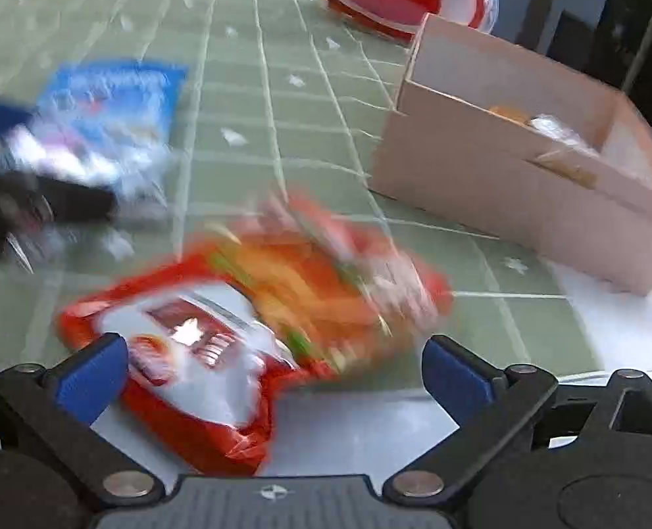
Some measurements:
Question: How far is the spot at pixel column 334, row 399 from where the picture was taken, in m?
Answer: about 0.176 m

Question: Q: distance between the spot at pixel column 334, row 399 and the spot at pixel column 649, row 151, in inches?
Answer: about 11.8 in

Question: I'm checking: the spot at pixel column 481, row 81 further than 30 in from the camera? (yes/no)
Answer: no

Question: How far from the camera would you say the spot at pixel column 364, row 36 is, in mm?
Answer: about 488 mm

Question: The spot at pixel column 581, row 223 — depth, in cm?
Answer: about 25.2 cm

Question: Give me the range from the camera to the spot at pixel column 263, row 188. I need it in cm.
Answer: about 25.2 cm

